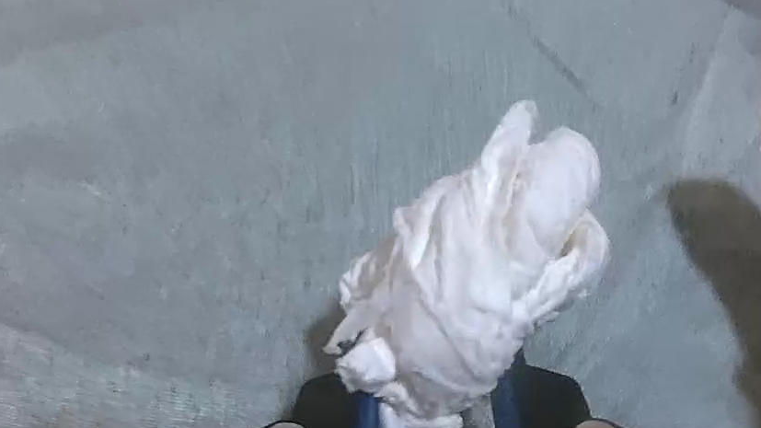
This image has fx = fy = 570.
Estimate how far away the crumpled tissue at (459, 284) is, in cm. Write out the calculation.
Actual size ≈ 3.1 cm
Edges: (393, 225), (524, 342)
Apparent size = √((524 − 393)² + (342 − 225)²) = 176 px
Depth = focal length × actual size / apparent size = 570 × 3.1 / 176 = 10.0 cm
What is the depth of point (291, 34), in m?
0.222
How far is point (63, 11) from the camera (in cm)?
21.8
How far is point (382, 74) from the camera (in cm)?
21.1
